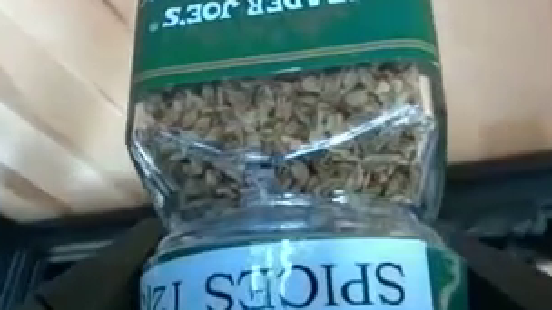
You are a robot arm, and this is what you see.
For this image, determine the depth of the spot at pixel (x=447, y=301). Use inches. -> 2.8
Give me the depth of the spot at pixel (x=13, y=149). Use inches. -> 11.0
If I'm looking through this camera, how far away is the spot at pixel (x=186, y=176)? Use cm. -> 7.8
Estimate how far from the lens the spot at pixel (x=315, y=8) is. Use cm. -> 8.3
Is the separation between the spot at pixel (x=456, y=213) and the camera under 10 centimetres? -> No.
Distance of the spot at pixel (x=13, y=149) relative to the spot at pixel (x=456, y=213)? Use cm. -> 20.6
